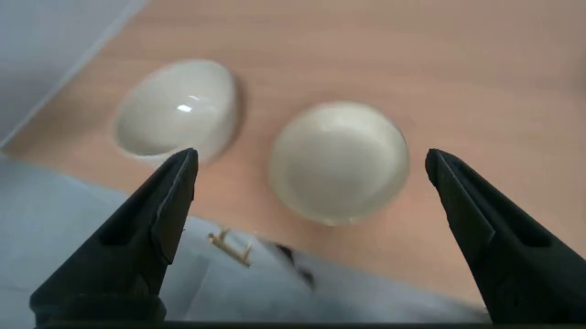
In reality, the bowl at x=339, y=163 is 14.0 centimetres wide.
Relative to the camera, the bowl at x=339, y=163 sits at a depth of 33.1 centimetres.
